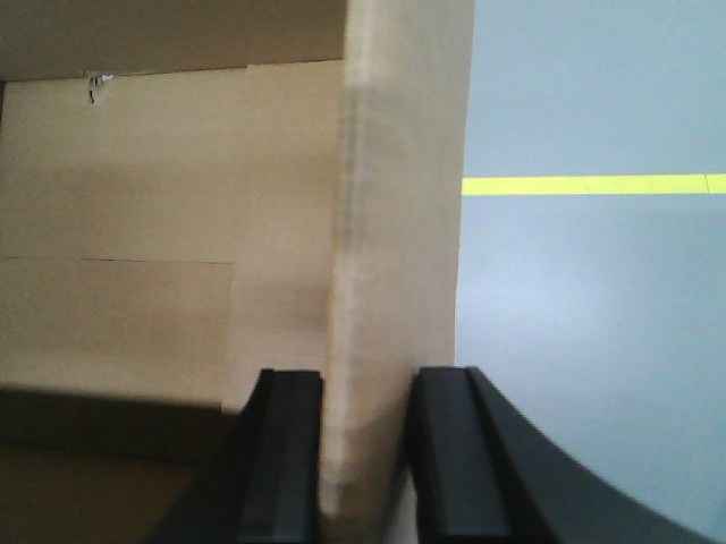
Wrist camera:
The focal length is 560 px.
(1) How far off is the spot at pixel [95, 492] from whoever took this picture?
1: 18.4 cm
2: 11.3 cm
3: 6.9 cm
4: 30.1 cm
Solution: 4
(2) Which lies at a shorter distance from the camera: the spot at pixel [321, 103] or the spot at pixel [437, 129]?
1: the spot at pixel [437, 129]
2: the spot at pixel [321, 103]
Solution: 1
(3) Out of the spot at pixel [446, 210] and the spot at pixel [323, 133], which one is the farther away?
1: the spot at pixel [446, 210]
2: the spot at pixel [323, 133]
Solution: 2
